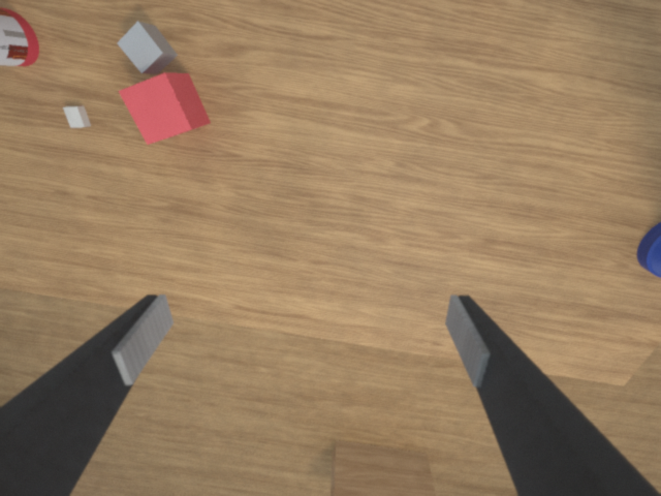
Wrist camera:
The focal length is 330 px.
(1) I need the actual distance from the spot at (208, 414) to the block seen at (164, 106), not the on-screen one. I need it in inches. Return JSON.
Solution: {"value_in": 81.0}
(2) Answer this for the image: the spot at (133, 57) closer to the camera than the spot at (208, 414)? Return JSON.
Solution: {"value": true}
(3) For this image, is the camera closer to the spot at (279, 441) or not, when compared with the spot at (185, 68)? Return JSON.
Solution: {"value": false}
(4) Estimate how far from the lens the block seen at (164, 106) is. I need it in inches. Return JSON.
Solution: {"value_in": 13.5}
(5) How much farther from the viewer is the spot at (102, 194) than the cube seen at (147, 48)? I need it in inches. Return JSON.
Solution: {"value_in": 4.5}
